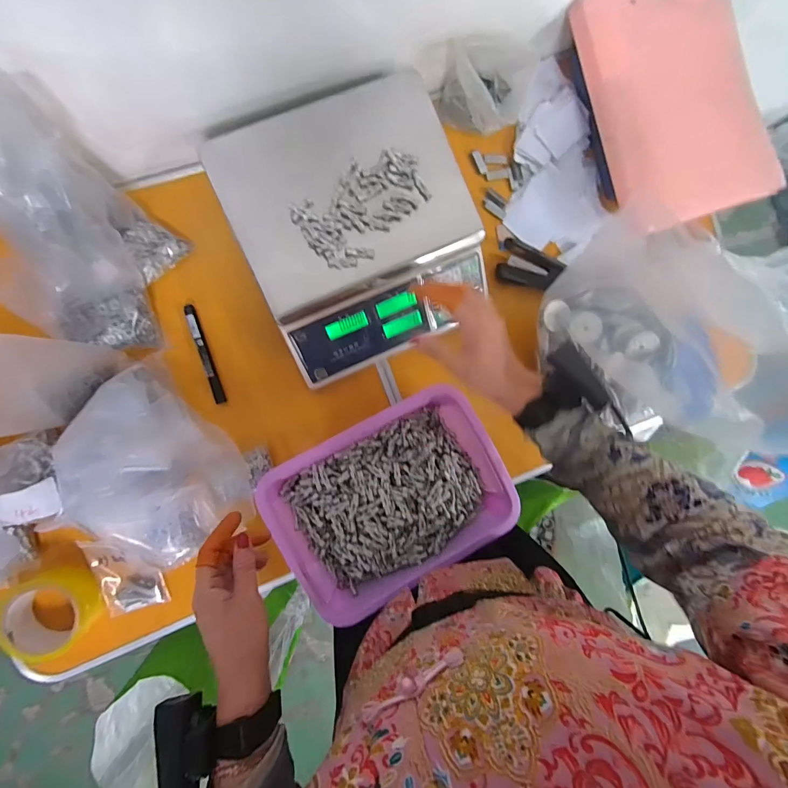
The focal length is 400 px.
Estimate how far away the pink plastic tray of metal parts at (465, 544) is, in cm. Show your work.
Edges: (283, 559), (493, 444)
Actual size parallel to the image plane ≈ 32.7 cm
Size in the image = √((493 - 283)² + (559 - 444)²) = 239 px
Distance from the camera = focal length · actual size / size in the image = 400 · 32.7 / 239 = 54.7 cm
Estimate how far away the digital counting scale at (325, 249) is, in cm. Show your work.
Edges: (301, 105), (407, 346)
Actual size parallel to the image plane ≈ 34.2 cm
Size in the image = √((407 - 301)² + (346 - 105)²) = 263 px
Distance from the camera = focal length · actual size / size in the image = 400 · 34.2 / 263 = 52.0 cm
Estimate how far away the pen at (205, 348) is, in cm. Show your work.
Edges: (187, 304), (222, 404)
Actual size parallel to the image plane ≈ 14.7 cm
Size in the image = √((222 - 187)² + (404 - 304)²) = 106 px
Distance from the camera = focal length · actual size / size in the image = 400 · 14.7 / 106 = 55.5 cm
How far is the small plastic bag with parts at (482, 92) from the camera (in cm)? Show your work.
Edges: (441, 119), (537, 51)
Actual size parallel to the image plane ≈ 16.2 cm
Size in the image = √((537 - 441)² + (119 - 51)²) = 118 px
Distance from the camera = focal length · actual size / size in the image = 400 · 16.2 / 118 = 54.9 cm
